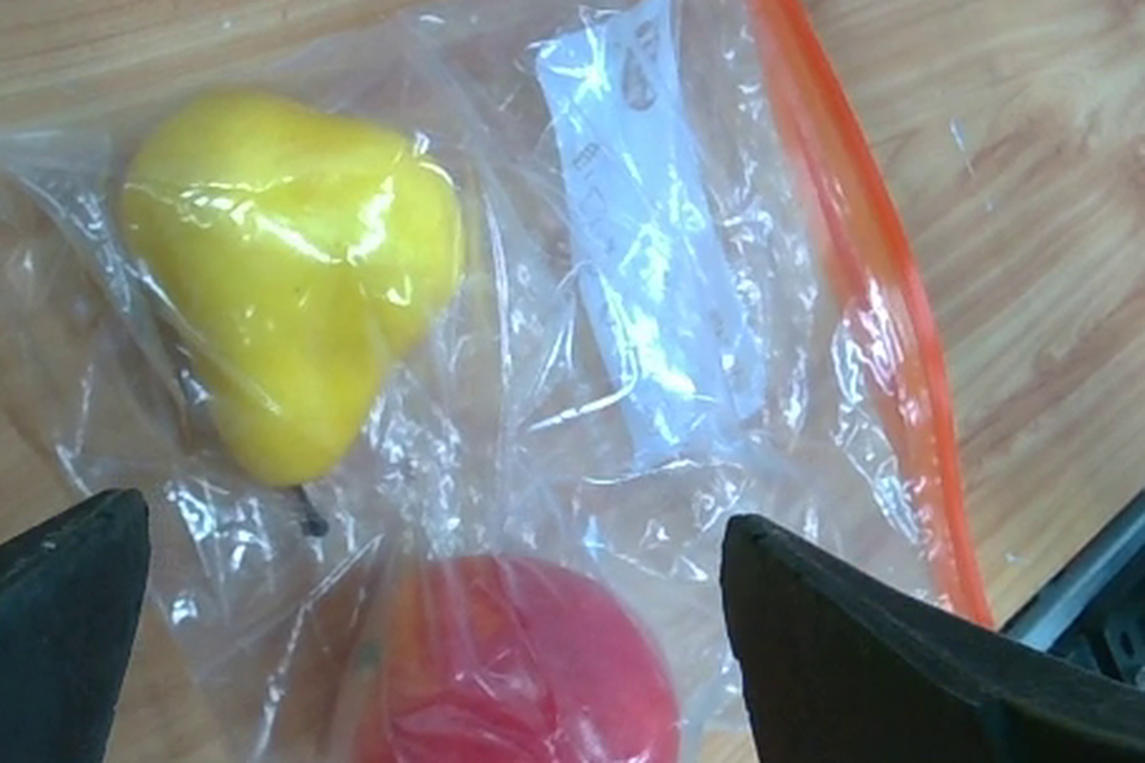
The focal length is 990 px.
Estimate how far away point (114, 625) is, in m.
0.136
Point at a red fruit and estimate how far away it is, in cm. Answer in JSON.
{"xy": [514, 729], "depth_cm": 19.7}
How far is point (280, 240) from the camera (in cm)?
19.5
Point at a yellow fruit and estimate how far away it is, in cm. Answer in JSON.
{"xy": [290, 270], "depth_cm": 19.9}
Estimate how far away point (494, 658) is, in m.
0.202
